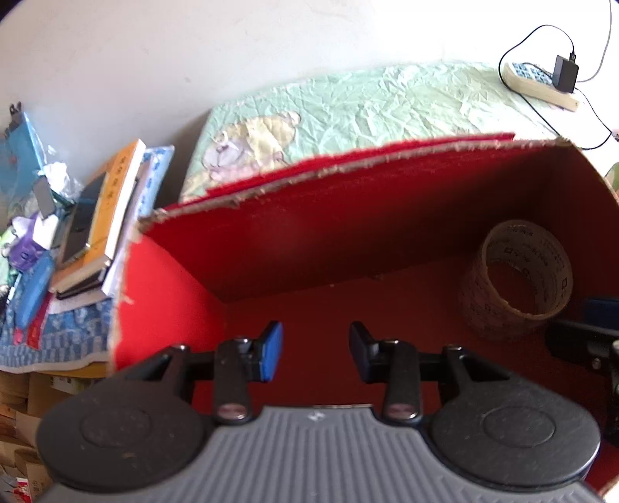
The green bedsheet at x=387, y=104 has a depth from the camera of 37.9 centimetres.
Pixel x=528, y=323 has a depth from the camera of 14.6 centimetres.
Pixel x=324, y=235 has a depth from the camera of 18.1 centimetres.
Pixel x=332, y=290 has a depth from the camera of 24.1 centimetres.
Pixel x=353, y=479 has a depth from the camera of 3.9 centimetres.
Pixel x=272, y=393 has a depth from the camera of 20.7 centimetres.
